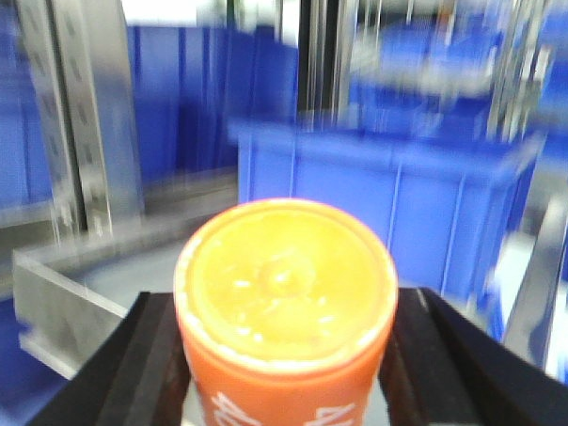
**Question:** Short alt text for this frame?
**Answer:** A rounded orange object up close, with blurred blue containers and grey metal framework behind it.

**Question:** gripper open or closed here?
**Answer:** It's hard to say for sure, but the blurry dark shapes on both sides look like fingers closed around the foreground object.

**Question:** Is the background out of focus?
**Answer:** Yes, everything behind the foreground object is blurred.

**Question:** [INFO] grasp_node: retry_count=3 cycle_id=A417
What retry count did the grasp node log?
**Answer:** 3 retries

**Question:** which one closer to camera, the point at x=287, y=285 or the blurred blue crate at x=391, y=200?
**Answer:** point at x=287, y=285

